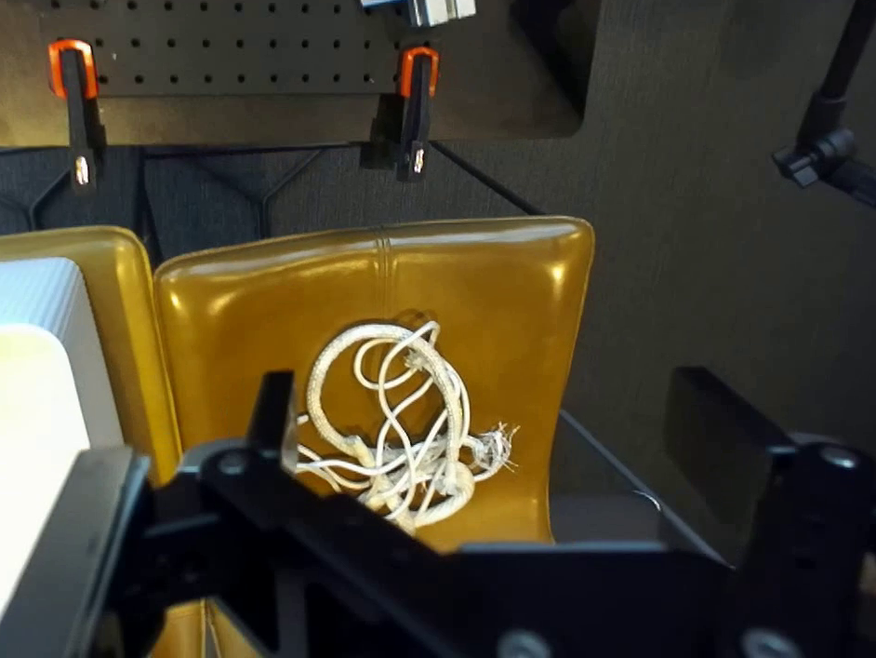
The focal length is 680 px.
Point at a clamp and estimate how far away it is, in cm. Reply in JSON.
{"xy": [72, 59], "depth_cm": 47.2}
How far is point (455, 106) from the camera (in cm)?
60.8
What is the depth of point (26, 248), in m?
0.57
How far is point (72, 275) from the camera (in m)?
0.54
